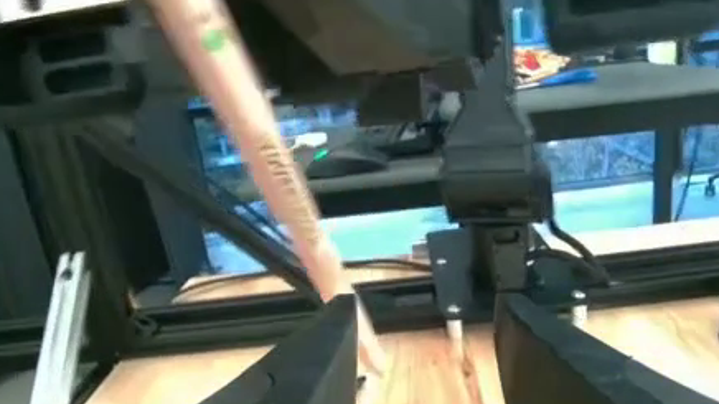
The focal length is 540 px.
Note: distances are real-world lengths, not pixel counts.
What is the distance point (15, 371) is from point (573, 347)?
56.1 cm

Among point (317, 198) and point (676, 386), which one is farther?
point (317, 198)

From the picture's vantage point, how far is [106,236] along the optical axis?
1.536ft

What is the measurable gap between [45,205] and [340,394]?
453 millimetres

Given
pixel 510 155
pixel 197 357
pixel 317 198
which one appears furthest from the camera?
pixel 317 198

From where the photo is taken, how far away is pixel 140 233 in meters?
2.332

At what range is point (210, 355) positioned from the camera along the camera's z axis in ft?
1.559

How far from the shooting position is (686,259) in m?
0.475

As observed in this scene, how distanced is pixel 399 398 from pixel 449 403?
0.036 meters

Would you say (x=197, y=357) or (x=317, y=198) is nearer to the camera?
(x=197, y=357)

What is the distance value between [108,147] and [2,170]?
81.84 inches

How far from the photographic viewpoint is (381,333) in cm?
46.5

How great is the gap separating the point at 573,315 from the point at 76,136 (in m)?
0.427

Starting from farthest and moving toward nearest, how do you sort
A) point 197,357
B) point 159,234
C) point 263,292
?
point 159,234 → point 263,292 → point 197,357

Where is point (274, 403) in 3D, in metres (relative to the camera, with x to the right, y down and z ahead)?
(-0.010, 0.024, 0.063)

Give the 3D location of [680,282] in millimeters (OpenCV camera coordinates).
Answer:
(274, 69, 443)

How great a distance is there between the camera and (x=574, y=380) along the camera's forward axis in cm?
6.8

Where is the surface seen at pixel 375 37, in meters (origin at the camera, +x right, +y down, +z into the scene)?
(0.003, -0.032, 0.106)

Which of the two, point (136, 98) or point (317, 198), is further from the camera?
point (317, 198)

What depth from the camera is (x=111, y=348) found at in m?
0.485

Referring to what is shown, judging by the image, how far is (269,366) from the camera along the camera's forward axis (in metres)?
0.073

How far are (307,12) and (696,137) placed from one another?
3574mm

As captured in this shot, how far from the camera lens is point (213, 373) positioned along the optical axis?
0.445 m
